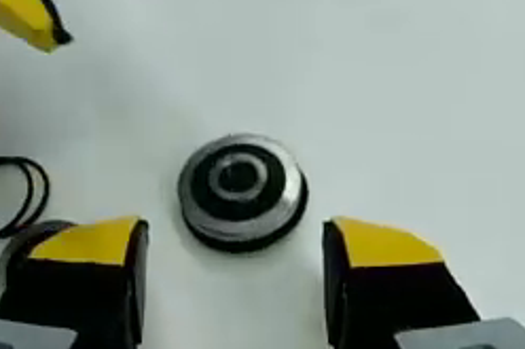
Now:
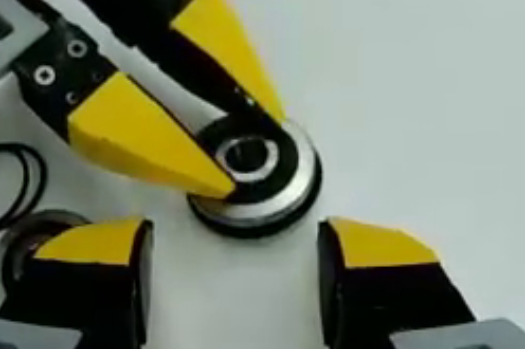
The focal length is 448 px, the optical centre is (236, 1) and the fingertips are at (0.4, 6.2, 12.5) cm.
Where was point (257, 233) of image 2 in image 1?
[247, 247]
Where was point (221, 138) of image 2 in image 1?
[213, 158]
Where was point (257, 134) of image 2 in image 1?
[248, 155]
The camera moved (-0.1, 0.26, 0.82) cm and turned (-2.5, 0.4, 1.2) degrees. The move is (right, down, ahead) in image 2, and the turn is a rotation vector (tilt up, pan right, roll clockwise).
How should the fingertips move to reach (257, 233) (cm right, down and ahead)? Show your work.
In image 1: (247, 247)
Lens distortion: too large to triangulate
Depth by eye ~ 12.1 cm
Right of the camera ~ 0.6 cm
Down from the camera ~ 6.9 cm
Offset = (right, down, depth) - fingertips = (0.6, 6.9, 12.1) - (0.4, 6.2, 12.5) = (0.2, 0.7, -0.4) cm
Between the fingers? yes
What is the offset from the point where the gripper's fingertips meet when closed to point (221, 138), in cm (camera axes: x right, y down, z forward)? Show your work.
In image 1: (213, 158)
Lens distortion: small
Without the rotation = (213, 158) rotated by (2.5, -0.4, -1.2) degrees = (213, 137)
Shift in x = 213 - 221 = -8 px, too small to triangulate
Depth by eye ~ 13.5 cm
Right of the camera ~ -0.5 cm
Down from the camera ~ 4.3 cm
Offset = (right, down, depth) - fingertips = (-0.5, 4.3, 13.5) - (0.4, 6.2, 12.5) = (-0.9, -1.9, 1.0) cm
Between the fingers? no
